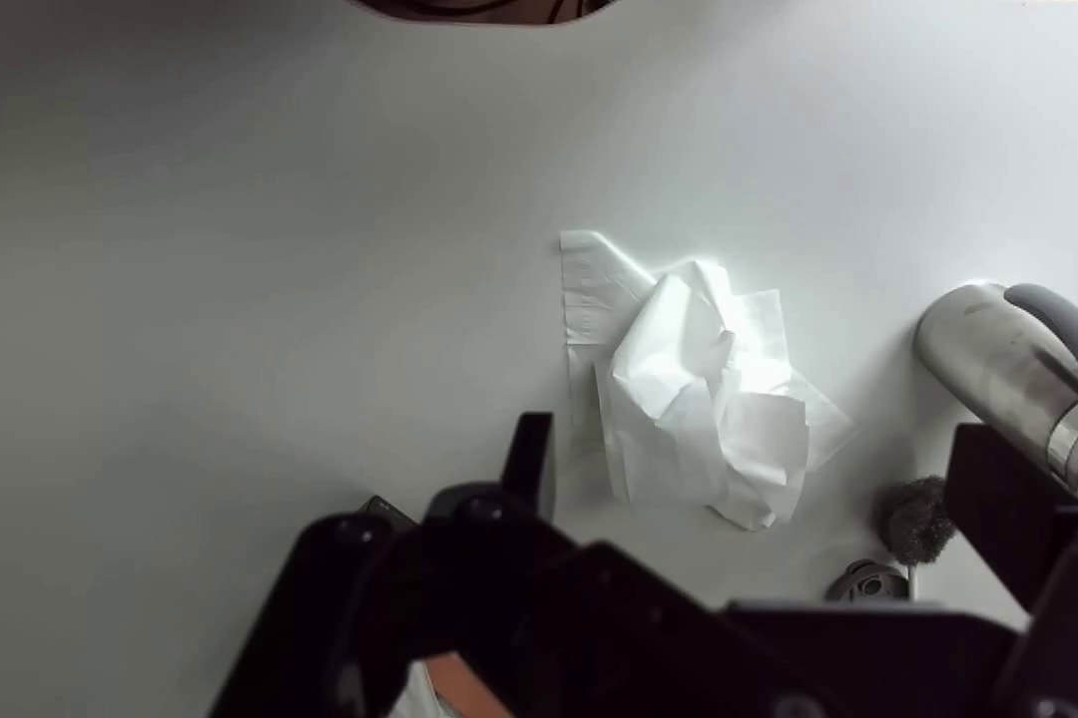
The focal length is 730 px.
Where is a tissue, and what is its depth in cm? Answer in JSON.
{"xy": [718, 427], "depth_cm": 57.4}
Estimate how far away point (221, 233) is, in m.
0.603
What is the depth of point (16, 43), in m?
0.540
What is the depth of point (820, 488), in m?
0.725
